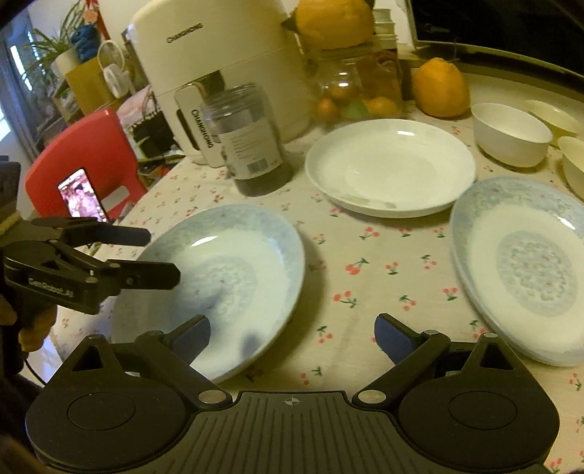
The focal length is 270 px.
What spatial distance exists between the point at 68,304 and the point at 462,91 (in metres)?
0.486

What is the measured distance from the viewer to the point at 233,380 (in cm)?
16.3

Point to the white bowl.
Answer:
[510, 135]

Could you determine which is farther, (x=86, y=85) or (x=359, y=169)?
(x=86, y=85)

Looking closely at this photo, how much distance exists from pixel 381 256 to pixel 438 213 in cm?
7.2

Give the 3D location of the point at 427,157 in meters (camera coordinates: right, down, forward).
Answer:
(0.146, -0.104, 0.259)

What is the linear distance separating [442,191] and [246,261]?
0.187 meters

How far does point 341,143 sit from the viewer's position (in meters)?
0.293

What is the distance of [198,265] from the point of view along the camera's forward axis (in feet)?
0.786

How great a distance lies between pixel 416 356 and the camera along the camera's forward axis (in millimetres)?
73

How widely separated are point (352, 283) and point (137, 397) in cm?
16.3

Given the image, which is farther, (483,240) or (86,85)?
(86,85)

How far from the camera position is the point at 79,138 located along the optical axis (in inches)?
14.84

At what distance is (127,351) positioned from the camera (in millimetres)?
73

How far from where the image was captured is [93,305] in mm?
120

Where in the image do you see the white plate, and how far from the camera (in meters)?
(390,167), 0.267 meters

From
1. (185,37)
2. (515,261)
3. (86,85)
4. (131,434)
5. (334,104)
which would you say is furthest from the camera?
(86,85)

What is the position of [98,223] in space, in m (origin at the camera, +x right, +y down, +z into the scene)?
(-0.178, -0.026, 0.203)

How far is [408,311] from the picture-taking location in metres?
0.165
